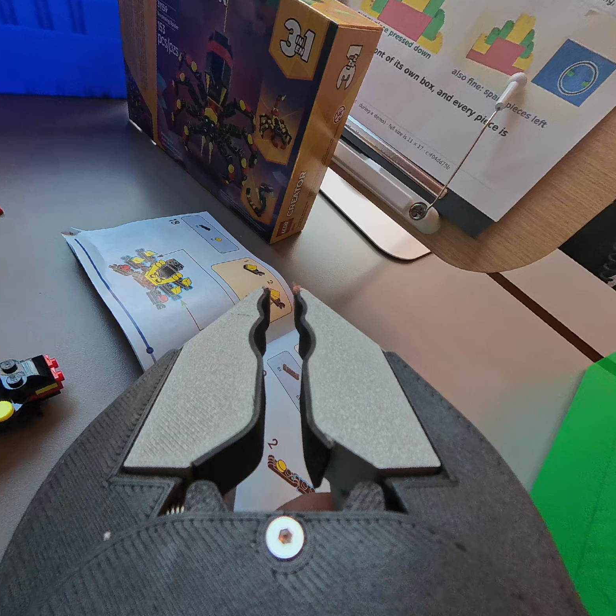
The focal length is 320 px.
Query: What's the distance to the surface at 247,486 from the camera position? Don't use digits.
Result: One hundred forty-five millimetres.
Query: Range to the surface at 362,457? Don't use digits.
Result: Sixty-five millimetres.
Query: Guess how far the surface at 323,101 is from the lens. Don't use digits.
Result: One hundred eighty-six millimetres.
Query: Could you estimate how far the surface at 28,268 is from the camera? Don't use digits.
Result: One hundred seventy-four millimetres.
Query: Along the viewing direction, how far away is the surface at 401,167? Don't use digits.
Result: Two hundred thirty-seven millimetres.
Query: Out of the surface at 4,496 and the surface at 439,93, which is closer in?
Result: The surface at 4,496.
